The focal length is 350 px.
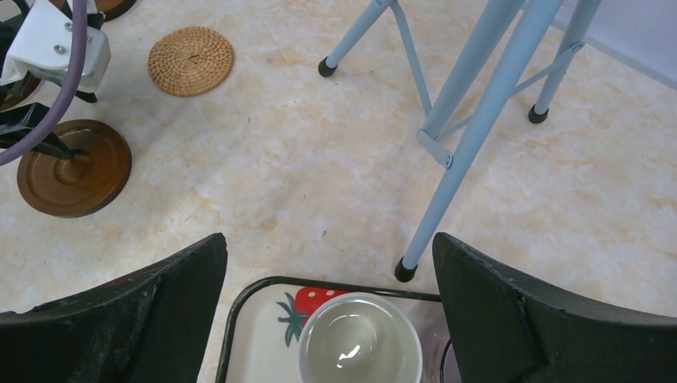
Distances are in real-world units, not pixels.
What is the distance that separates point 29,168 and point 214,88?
0.208m

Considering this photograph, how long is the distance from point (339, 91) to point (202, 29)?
7.49 inches

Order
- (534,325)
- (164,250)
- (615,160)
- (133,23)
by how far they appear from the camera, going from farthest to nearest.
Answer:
1. (133,23)
2. (615,160)
3. (164,250)
4. (534,325)

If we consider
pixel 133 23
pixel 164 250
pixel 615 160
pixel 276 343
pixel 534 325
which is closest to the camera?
pixel 534 325

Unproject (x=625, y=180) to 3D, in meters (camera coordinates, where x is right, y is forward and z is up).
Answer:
(0.325, 0.386, 0.015)

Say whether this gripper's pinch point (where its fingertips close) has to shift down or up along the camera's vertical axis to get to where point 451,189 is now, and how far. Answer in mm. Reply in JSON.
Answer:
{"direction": "up", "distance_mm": 23}

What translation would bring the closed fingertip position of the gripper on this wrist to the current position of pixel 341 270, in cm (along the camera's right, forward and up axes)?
(0.6, 19.6, -5.6)

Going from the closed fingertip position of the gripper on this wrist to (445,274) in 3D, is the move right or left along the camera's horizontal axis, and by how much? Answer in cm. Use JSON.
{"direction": "right", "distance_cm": 4.5}

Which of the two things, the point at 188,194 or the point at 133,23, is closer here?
the point at 188,194

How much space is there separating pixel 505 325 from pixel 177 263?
0.307 feet

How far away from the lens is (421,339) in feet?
1.067

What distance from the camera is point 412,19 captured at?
1.466ft

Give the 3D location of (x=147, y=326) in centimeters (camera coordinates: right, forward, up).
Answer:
(-4.7, 8.3, -3.2)

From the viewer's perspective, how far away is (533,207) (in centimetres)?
37.3

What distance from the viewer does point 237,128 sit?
1.276 feet

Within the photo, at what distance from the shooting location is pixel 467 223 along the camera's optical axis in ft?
1.197

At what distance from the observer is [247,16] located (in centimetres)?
43.9

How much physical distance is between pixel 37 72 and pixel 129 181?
138 mm

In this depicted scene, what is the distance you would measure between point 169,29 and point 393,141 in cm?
31.3

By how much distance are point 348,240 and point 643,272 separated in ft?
1.011

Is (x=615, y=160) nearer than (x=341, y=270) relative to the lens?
No

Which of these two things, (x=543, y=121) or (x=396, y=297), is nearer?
(x=396, y=297)

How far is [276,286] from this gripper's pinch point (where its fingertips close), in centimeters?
20.6

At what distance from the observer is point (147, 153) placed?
0.376 meters

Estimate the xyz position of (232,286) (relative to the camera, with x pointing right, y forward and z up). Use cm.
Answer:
(-10.3, 33.5, -9.0)

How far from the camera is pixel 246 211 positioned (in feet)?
1.178

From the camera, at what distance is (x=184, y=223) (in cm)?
35.3
